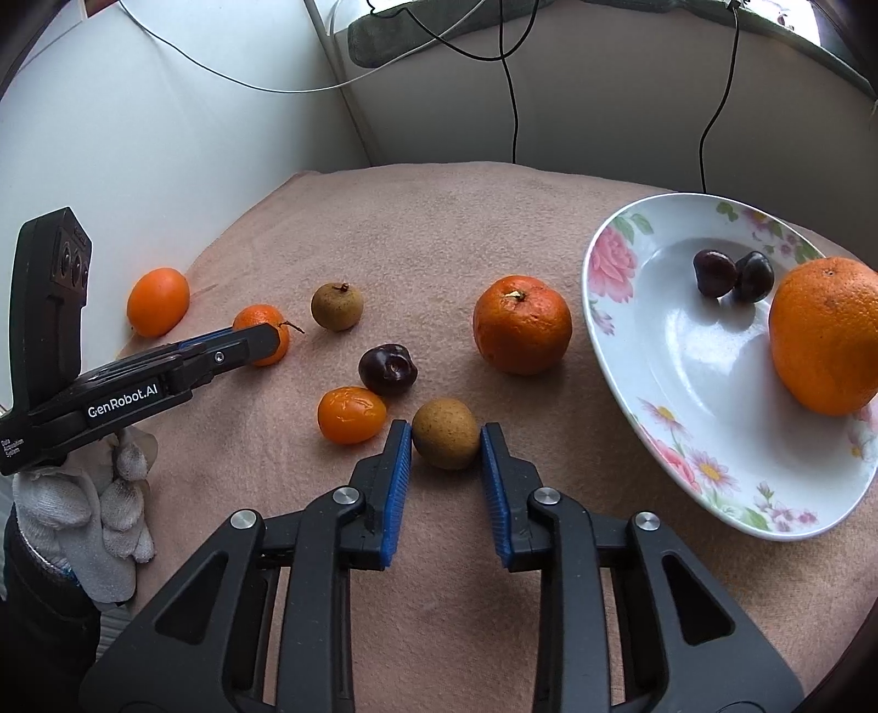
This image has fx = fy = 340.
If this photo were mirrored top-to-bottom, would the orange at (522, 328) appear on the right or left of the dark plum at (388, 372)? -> right
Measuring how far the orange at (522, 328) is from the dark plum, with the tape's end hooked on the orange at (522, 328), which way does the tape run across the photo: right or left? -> left
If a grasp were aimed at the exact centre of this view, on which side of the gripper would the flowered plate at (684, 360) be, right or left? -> right
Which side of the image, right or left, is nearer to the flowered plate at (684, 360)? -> right
